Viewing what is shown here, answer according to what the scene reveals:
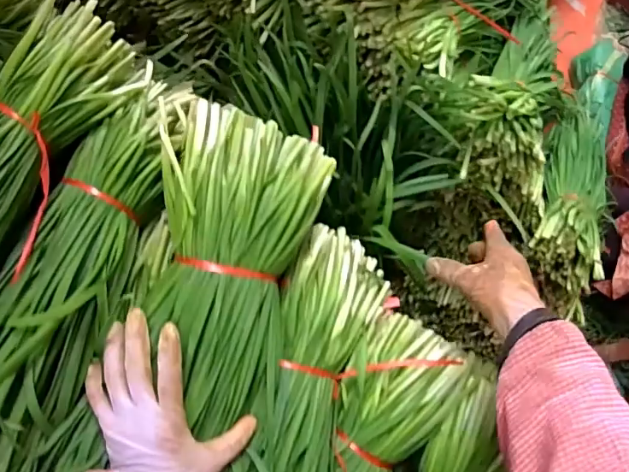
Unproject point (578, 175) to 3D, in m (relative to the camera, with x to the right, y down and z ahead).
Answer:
(0.415, -0.093, 0.745)

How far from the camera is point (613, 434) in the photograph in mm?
285

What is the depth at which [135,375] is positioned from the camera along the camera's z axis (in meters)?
0.377

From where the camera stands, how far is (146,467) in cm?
37.1

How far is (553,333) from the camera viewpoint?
353 millimetres

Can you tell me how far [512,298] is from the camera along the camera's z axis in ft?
1.306

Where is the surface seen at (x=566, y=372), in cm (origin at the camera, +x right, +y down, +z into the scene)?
(17.4, 9.6, 32.6)

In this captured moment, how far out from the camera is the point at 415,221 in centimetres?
78.6

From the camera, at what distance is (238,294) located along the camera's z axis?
0.399 metres

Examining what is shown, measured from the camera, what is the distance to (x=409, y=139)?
61.1 cm

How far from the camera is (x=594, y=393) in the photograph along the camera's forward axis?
0.312 m

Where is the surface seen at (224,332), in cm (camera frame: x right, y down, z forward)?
(-6.9, 7.4, 39.6)

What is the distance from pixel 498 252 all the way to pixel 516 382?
0.137m
